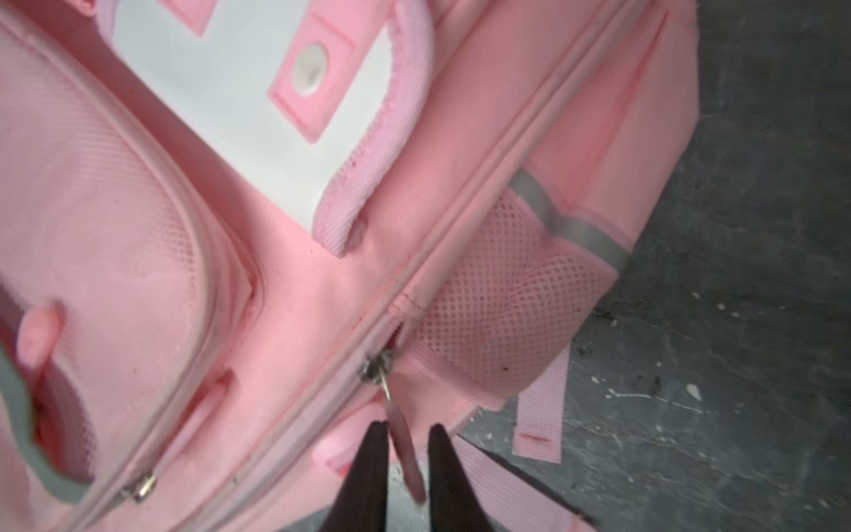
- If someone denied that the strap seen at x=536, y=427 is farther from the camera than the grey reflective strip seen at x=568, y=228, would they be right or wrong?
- Wrong.
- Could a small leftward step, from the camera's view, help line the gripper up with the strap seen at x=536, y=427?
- No.
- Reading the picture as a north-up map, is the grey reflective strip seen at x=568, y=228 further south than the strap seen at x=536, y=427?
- No.
